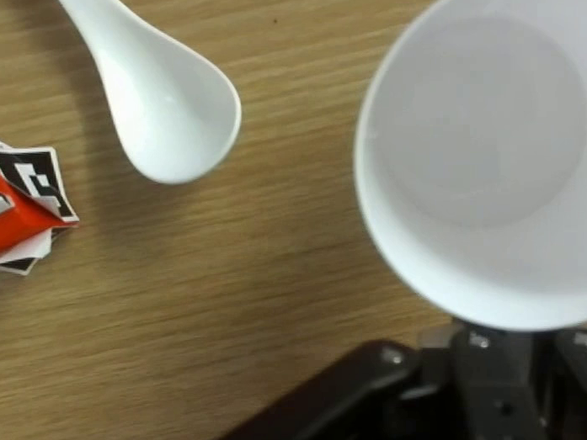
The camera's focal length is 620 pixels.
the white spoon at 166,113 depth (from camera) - 21.9 cm
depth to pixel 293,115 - 22.5 cm
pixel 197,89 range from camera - 21.5 cm
